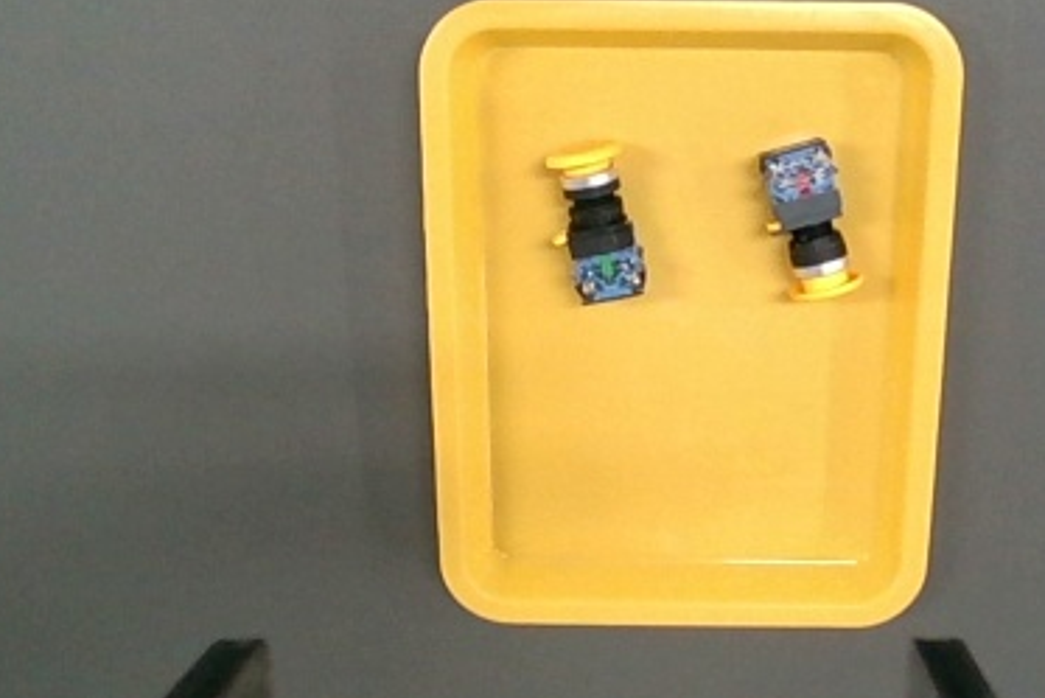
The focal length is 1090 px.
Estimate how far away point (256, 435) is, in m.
0.61
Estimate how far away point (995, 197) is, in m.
0.57
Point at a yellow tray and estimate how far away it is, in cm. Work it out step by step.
Location: (704, 447)
Edges: (690, 4), (690, 623)
Apparent span = 623 - 4 = 619 px
Actual span ≈ 33.4 cm
Distance from the camera = focal length × actual span / apparent span = 1090 × 33.4 / 619 = 58.8 cm
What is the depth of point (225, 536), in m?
0.62
